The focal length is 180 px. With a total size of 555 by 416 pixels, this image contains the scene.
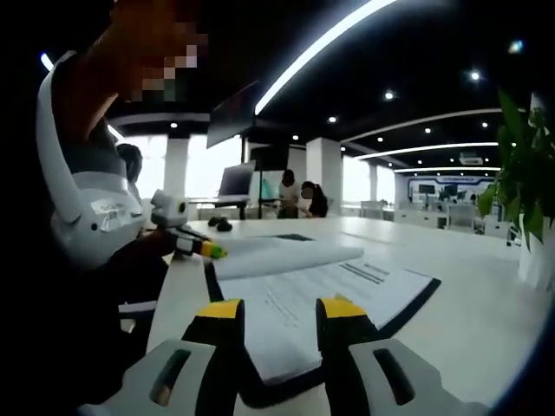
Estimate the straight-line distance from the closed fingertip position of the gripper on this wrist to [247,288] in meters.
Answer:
0.13

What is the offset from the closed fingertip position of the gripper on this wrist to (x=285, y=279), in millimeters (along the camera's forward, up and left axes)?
(143, -47, 3)

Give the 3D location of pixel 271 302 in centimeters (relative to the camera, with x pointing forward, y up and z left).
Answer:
(20.0, -10.7, 1.1)

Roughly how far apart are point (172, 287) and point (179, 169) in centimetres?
476.1

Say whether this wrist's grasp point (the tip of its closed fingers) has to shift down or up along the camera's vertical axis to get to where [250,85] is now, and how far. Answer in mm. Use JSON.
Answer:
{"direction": "up", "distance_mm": 909}

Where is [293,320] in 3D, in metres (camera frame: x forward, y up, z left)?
(0.166, -0.110, -0.013)

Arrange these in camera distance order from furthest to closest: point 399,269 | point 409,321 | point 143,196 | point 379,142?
point 379,142 > point 143,196 > point 399,269 > point 409,321

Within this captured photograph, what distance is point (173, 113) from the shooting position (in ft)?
10.20

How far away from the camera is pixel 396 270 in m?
0.28

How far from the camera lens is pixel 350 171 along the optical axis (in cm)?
555.0

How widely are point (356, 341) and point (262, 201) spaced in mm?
2251

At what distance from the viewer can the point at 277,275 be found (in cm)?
28.6

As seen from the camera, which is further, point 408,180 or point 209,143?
point 408,180

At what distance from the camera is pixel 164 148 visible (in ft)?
12.53

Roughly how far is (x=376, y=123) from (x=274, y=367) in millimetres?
4697

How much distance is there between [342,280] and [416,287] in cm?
12.3

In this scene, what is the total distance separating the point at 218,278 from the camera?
25.5 centimetres

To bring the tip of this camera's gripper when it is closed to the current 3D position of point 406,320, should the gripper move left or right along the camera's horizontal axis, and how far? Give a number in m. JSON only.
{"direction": "right", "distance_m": 0.124}

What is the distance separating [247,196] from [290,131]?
3944 millimetres

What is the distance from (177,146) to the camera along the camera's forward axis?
401.1 cm

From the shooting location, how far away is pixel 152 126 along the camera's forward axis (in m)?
3.50

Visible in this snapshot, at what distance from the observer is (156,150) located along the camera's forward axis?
3.73 metres

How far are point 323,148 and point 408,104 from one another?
2519 mm

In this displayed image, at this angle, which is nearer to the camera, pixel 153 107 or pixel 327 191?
pixel 153 107

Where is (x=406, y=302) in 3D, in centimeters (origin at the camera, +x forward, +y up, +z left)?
(17.4, -11.4, -16.1)

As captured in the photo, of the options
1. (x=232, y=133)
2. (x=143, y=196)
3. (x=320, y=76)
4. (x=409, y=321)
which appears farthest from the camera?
(x=143, y=196)

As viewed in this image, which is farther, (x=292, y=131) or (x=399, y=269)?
(x=292, y=131)
